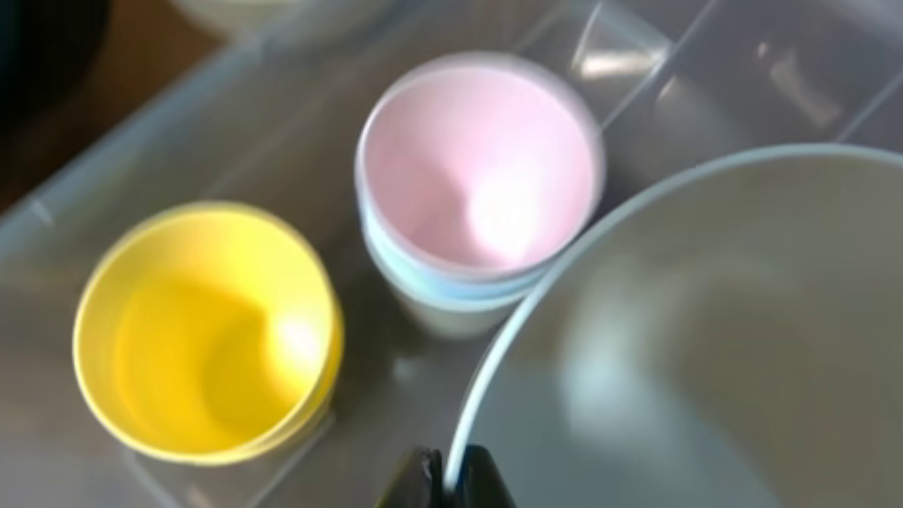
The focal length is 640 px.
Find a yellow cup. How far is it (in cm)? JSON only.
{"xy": [208, 315], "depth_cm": 24.8}
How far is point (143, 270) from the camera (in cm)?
20.6
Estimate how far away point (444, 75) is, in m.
0.21
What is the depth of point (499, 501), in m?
0.08
